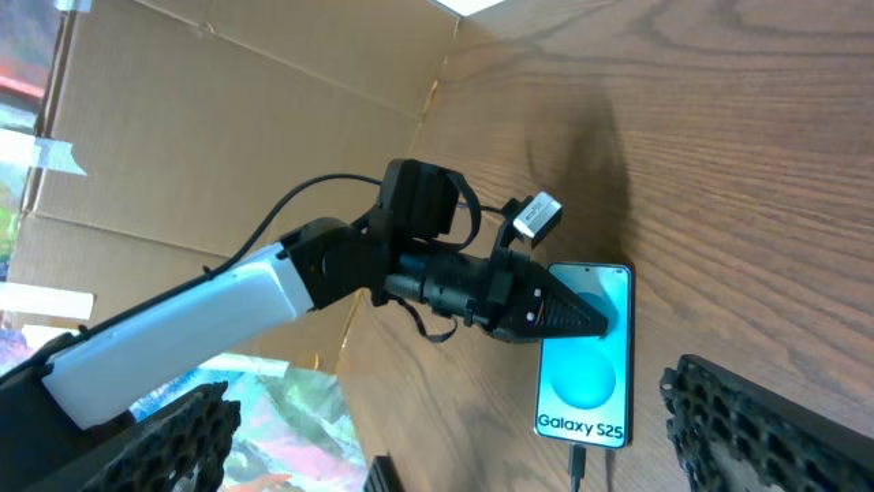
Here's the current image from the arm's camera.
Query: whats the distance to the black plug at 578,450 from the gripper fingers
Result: 12.8 in
